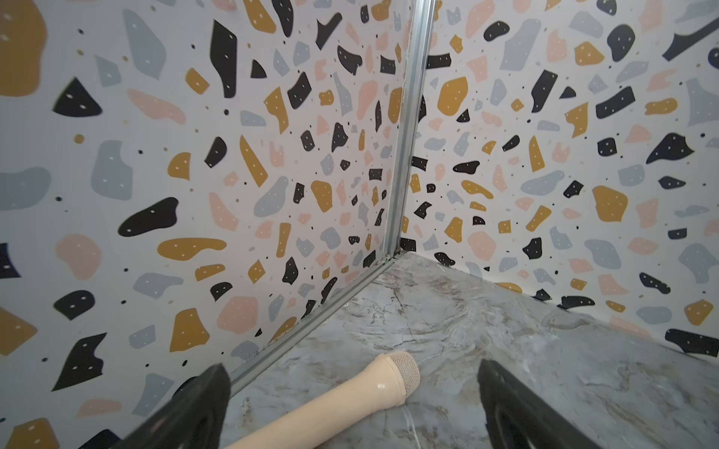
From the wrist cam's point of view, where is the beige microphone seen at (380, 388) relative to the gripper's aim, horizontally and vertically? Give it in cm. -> Shift it 2.5 centimeters right and 15.4 centimeters down.
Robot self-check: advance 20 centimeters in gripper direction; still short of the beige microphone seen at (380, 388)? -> no
